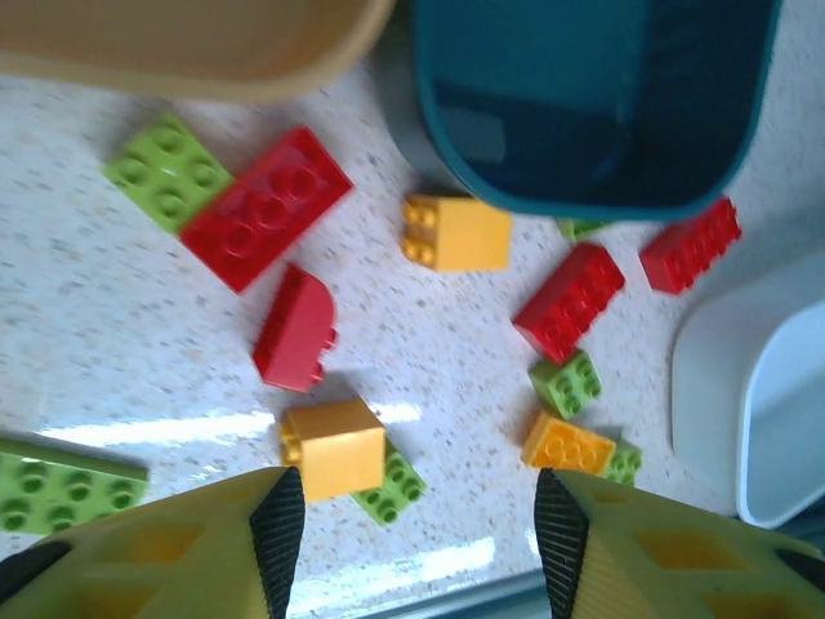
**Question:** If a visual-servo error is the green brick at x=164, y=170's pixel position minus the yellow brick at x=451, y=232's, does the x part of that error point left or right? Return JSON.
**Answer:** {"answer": "left"}

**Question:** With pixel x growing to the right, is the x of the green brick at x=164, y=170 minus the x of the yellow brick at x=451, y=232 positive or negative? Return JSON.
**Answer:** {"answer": "negative"}

